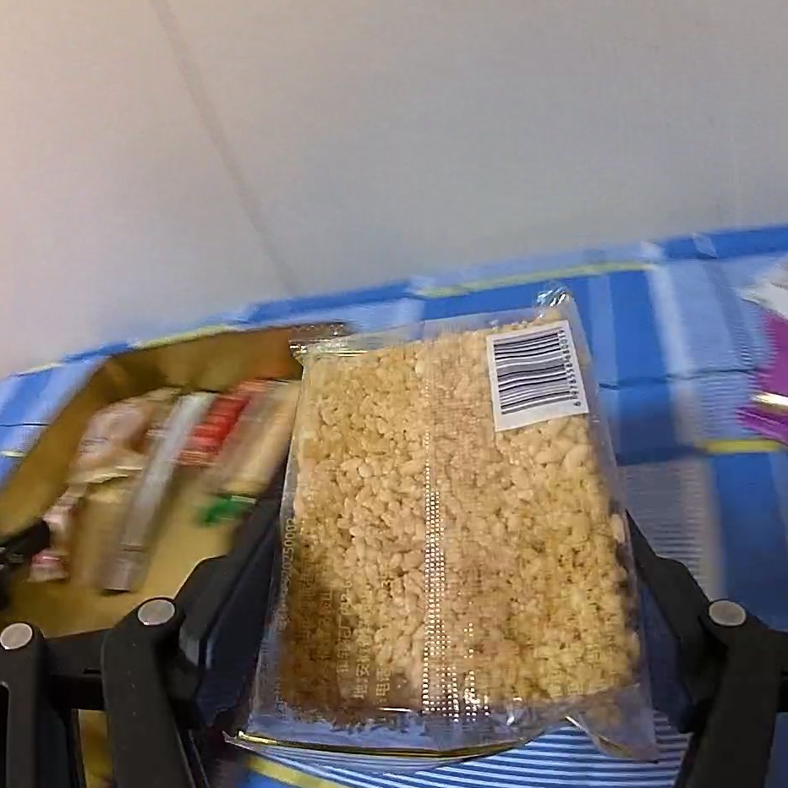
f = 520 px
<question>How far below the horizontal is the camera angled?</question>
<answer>37 degrees</answer>
